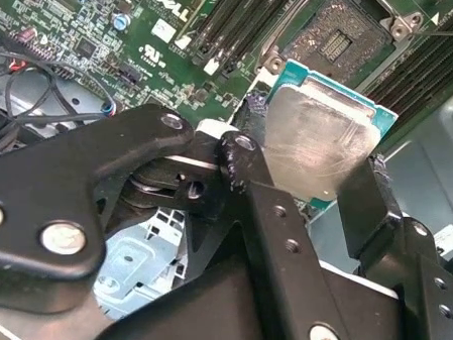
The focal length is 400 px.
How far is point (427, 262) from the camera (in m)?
0.099
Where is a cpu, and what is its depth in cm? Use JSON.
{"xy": [316, 137], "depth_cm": 14.4}
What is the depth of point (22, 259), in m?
0.055
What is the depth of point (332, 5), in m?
0.255
